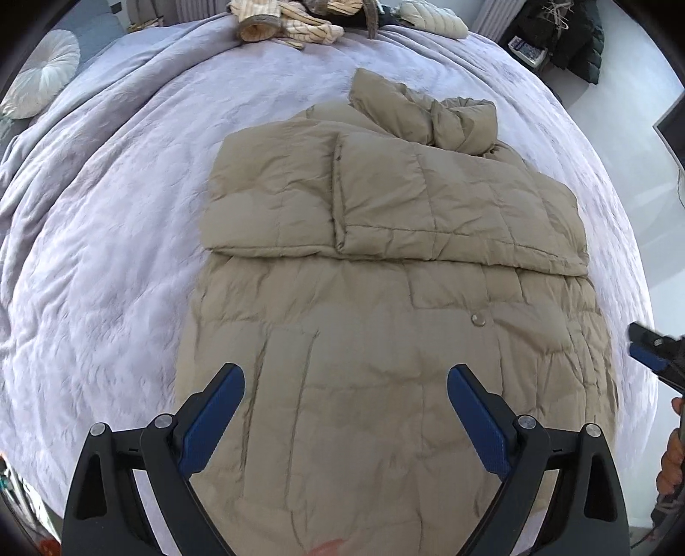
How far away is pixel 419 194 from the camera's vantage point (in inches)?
9.96

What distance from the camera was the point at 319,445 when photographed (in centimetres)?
17.7

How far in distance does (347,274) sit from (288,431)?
14.3cm

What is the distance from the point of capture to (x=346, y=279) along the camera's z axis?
0.235m

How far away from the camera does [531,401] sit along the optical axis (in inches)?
7.81

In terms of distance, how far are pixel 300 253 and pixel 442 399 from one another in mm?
175

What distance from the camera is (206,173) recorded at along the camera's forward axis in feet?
0.949

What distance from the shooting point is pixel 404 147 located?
0.267 meters

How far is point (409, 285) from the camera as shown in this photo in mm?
239

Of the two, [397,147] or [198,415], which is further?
[397,147]

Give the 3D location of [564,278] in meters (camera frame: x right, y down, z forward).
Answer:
(0.288, -0.018, 0.259)

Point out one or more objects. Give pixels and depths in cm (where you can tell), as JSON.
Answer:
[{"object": "wide bed", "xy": [128, 213], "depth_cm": 25.8}, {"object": "round white cushion", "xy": [43, 72]}]

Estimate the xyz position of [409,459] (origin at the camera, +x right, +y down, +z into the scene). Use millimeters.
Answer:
(51, 131, 174)

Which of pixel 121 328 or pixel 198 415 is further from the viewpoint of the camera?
pixel 121 328

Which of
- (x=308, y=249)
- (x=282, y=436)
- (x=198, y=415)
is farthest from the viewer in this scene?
(x=308, y=249)

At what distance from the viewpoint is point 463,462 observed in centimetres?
16.7

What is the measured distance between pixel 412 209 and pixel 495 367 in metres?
0.171

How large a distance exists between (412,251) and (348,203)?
7.5cm
